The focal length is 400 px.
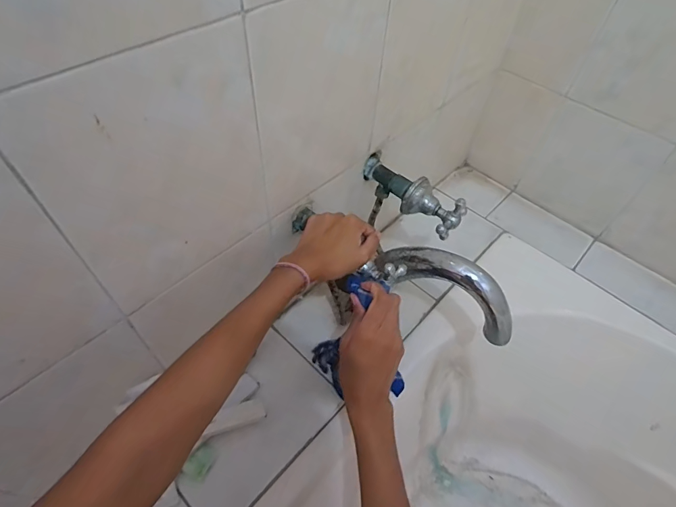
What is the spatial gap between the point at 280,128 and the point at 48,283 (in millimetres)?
266

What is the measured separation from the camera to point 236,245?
49.6 centimetres

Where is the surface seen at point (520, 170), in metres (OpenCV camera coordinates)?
(0.407, -0.187, 0.886)

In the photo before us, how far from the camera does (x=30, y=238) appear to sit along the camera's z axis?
0.991 feet

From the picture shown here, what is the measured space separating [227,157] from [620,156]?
72.5 cm

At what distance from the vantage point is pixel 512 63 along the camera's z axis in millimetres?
767

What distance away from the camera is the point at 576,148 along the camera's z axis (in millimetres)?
785

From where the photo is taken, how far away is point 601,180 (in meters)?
0.782

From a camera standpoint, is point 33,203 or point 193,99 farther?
point 193,99

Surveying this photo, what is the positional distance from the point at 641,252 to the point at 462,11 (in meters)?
0.599

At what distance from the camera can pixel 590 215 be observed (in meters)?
0.838

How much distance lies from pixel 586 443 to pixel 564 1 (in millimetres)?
929

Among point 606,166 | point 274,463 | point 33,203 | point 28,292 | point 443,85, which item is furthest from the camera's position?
point 606,166

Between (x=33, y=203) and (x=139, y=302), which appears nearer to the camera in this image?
(x=33, y=203)

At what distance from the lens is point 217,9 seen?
1.008 feet

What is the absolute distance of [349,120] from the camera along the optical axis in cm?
53.4

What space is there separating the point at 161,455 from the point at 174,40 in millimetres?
311

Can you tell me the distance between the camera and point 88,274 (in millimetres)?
359

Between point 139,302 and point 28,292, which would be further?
point 139,302

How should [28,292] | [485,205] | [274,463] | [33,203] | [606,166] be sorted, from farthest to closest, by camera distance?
[485,205]
[606,166]
[274,463]
[28,292]
[33,203]

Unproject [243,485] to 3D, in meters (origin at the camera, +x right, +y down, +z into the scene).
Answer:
(-0.128, 0.314, 0.538)

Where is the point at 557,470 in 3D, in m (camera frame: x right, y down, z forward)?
(0.526, 0.519, 0.950)

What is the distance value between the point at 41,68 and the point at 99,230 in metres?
0.137
